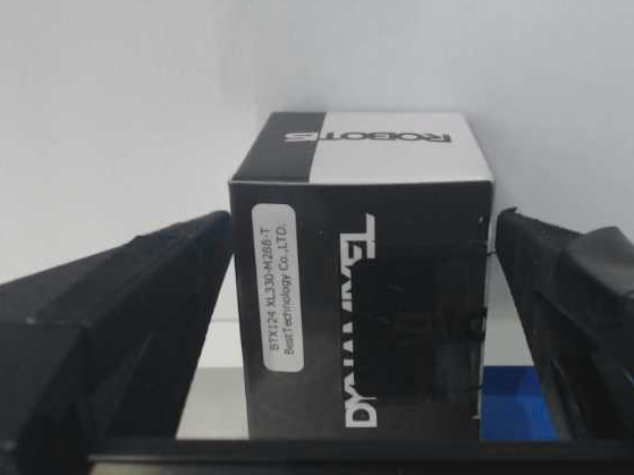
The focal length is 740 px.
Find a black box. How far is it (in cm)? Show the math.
Location: (364, 305)
Edge pixels: (237, 275), (486, 274)
Span in pixels = √((486 - 237)² + (275 - 274)²) = 249 px
Physical span ≈ 4.7 cm
Depth = focal length × physical span / span in pixels = 740 × 4.7 / 249 = 14.0 cm
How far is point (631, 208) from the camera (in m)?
0.187
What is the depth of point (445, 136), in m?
0.159
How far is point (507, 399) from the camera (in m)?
0.306
